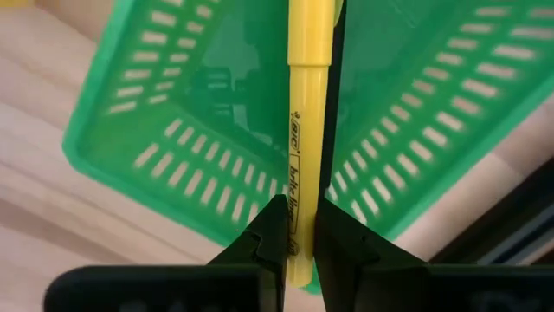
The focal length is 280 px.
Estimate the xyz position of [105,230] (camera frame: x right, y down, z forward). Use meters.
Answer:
(-0.105, 0.045, 0.174)

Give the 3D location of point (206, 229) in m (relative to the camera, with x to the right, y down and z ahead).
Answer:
(-0.025, 0.026, 0.103)

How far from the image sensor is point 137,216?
169 mm

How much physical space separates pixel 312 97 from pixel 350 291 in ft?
0.161

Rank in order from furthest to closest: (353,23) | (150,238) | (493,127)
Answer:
1. (150,238)
2. (353,23)
3. (493,127)

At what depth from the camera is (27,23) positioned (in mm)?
129

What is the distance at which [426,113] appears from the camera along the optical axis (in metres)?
0.118

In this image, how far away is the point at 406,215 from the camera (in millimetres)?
103

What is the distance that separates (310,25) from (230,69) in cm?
7.1

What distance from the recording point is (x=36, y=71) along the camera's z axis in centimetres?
13.7

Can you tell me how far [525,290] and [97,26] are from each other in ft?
0.545

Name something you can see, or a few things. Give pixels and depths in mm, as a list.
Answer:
- open green bin [164,160]: 113 mm
- yellow pen [307,113]: 77 mm

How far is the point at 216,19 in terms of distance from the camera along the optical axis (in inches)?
4.82

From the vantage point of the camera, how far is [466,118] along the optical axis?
0.326ft

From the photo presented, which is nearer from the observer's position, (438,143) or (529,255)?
(438,143)

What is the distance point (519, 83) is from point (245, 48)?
10.3 cm

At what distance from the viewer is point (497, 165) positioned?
152 mm

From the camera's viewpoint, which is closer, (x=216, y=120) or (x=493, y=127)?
(x=493, y=127)
